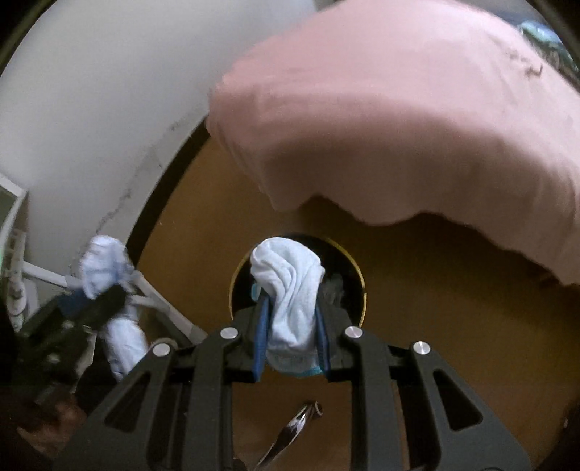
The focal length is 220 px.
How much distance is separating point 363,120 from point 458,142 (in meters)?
0.121

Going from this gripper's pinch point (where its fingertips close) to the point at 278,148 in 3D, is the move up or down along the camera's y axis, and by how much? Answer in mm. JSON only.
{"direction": "up", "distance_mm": 165}

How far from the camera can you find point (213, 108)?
14.59 inches

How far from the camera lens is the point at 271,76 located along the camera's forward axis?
0.320 m

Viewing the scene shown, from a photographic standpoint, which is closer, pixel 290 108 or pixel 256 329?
pixel 256 329

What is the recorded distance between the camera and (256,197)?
2.414ft

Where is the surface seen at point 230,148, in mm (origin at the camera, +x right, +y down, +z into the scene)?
(-124, -184, 423)

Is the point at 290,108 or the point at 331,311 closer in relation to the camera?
the point at 331,311

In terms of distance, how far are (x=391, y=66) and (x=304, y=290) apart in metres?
0.398

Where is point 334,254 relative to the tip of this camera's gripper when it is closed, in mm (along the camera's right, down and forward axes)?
(76, -8, 253)

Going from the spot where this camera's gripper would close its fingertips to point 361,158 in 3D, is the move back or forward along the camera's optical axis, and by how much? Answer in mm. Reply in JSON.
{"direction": "forward", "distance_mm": 132}

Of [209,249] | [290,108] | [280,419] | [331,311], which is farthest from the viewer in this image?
[209,249]

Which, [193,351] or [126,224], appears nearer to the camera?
[193,351]

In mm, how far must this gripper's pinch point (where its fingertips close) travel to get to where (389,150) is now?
212

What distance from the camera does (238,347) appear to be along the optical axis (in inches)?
2.87

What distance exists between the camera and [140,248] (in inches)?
33.06

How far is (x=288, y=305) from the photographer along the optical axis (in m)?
0.101

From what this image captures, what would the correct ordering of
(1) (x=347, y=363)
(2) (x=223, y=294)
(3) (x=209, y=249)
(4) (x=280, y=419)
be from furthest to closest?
(3) (x=209, y=249)
(2) (x=223, y=294)
(4) (x=280, y=419)
(1) (x=347, y=363)

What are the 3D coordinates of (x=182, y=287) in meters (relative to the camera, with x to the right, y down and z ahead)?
(-0.378, 0.173, 0.708)

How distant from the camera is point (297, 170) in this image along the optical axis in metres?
0.340

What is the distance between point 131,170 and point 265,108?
74.8 centimetres

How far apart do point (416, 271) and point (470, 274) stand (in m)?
0.162

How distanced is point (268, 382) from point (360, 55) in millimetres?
789

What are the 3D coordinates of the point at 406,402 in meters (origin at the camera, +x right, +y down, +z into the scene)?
(0.040, 0.057, 0.054)

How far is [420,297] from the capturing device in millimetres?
466

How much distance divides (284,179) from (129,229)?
0.820 m

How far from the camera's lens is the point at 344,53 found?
1.027 ft
